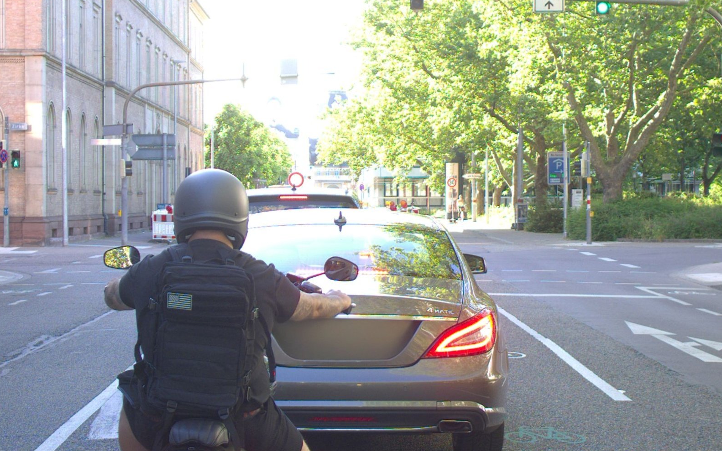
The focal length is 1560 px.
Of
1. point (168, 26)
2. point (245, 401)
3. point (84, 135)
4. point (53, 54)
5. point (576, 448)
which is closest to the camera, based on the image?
point (245, 401)

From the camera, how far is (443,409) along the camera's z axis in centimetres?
796

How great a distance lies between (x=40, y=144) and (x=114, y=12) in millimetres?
12863

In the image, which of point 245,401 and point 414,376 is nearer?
point 245,401

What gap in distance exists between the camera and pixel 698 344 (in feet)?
54.5

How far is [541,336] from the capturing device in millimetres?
17101

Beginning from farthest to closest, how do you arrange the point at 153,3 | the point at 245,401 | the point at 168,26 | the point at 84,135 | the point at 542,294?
the point at 168,26 > the point at 153,3 > the point at 84,135 > the point at 542,294 > the point at 245,401

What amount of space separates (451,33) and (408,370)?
6375 centimetres

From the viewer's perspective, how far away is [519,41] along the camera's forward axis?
195 ft

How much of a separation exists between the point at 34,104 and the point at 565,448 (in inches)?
1603

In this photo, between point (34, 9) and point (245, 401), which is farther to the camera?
point (34, 9)

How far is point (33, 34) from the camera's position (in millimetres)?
48275

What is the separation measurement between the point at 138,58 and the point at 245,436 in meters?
60.2

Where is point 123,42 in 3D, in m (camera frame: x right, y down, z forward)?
(-9.20, -7.07, 60.62)

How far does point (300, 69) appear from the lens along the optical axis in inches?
2045

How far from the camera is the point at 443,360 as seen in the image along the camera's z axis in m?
7.99

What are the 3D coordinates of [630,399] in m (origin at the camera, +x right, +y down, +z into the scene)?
(2.04, 1.31, 11.87)

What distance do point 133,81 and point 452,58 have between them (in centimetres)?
1994

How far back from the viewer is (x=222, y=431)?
4965 mm

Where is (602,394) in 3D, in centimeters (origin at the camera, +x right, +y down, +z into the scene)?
(190, 132, 1236)

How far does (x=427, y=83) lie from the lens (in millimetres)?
77184

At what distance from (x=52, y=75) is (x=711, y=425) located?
1568 inches
